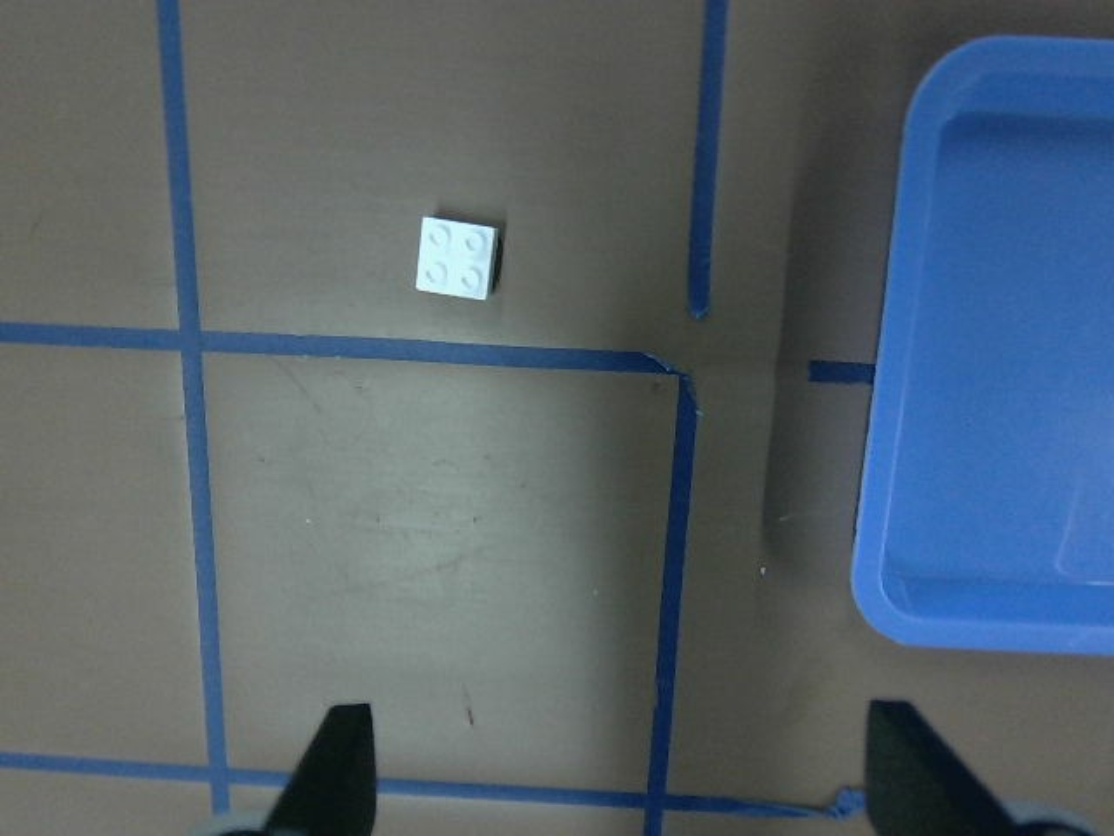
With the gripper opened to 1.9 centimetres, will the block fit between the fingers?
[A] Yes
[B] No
B
